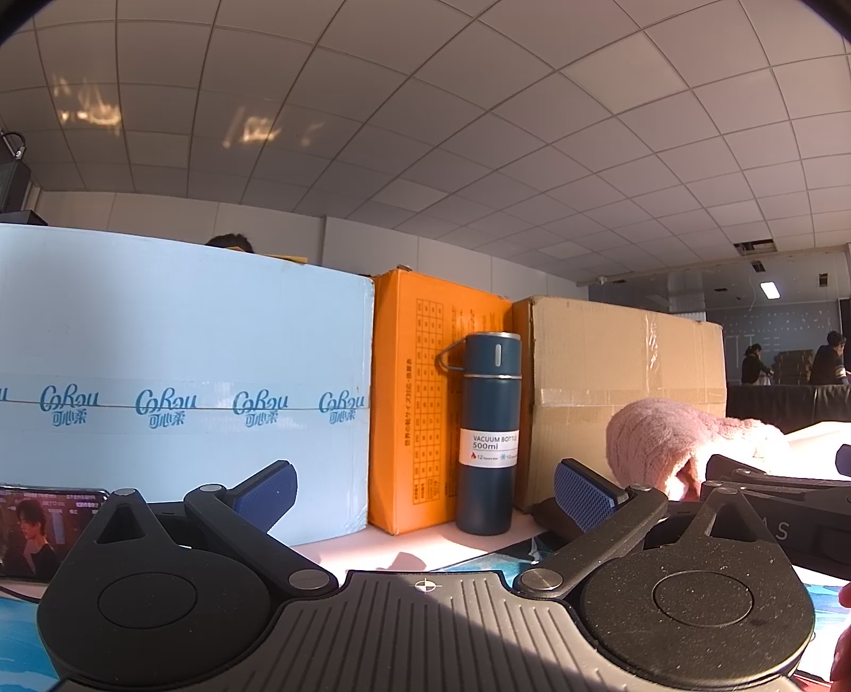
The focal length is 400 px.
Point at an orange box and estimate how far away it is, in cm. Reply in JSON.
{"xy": [420, 313], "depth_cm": 42.5}
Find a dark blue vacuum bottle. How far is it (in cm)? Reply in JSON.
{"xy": [492, 354], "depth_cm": 40.4}
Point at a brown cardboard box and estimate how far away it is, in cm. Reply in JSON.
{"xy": [592, 359], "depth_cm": 48.6}
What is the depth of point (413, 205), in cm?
371.8
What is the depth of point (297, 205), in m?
3.676
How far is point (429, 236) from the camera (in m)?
4.529
